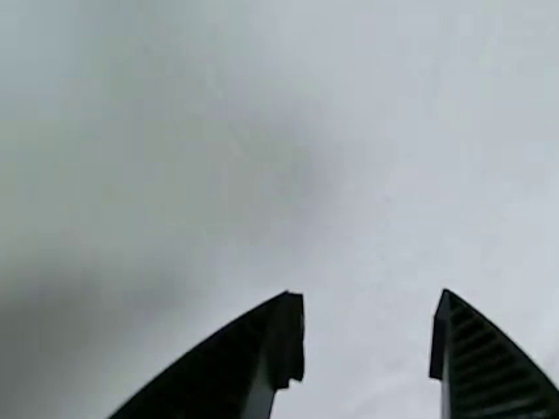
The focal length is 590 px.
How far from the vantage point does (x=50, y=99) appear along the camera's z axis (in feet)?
0.668

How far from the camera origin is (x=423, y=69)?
216mm

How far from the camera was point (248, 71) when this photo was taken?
8.31 inches

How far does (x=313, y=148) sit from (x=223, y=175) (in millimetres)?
32

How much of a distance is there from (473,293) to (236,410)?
4.70 inches

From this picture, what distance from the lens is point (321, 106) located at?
209mm

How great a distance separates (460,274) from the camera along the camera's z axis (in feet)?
0.634

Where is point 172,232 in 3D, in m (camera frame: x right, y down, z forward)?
(-0.034, 0.007, 0.192)

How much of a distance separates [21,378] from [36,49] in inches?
4.19

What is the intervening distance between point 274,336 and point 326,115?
0.354 feet

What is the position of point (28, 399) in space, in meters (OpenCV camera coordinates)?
(-0.071, 0.054, 0.176)

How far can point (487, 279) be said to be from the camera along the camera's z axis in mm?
193

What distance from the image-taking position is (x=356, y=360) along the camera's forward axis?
0.183 meters

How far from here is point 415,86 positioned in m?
0.214

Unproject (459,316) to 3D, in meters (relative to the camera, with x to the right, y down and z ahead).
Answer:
(0.037, 0.022, 0.121)

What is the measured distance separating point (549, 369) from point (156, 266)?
0.130m

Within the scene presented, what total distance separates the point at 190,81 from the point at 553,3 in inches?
5.69

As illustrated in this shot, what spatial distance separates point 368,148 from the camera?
20.5cm
